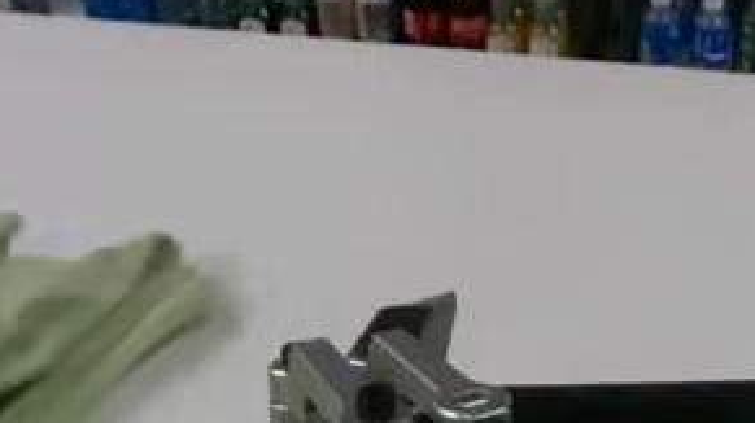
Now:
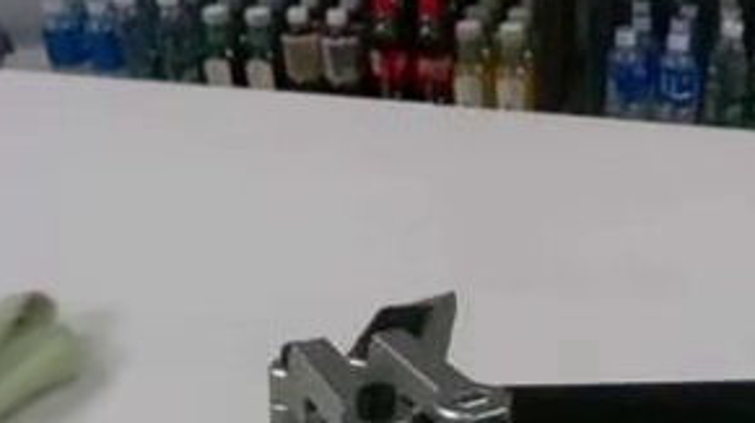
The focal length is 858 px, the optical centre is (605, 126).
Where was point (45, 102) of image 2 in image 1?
[98, 48]
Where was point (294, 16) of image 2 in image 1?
out of view
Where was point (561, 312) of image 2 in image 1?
[619, 251]
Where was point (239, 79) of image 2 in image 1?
[275, 38]
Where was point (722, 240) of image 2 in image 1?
out of view
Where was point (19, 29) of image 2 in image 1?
out of view
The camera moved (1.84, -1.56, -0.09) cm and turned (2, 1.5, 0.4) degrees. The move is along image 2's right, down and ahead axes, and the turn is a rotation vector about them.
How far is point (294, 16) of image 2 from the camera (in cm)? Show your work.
In image 1: out of view, so can't triangulate
Estimated depth ≈ 140.2 cm
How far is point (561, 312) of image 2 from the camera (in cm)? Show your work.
In image 1: (619, 251)
Lens distortion: small
With the camera's turn undone = (619, 251) rotated by (-2, -1.5, -0.4) degrees = (598, 282)
Parallax in x = 598 - 561 = 37 px
Pixels from centre = 598 - 605 = -7 px
Depth = (focal length × move right - pixels from centre × move ahead) / parallax = (858 × 1.84 - (-7) × (-0.09)) / 37 = (1578.72 - 0.63) / 37 = 1578.09 / 37 = 42.7 cm
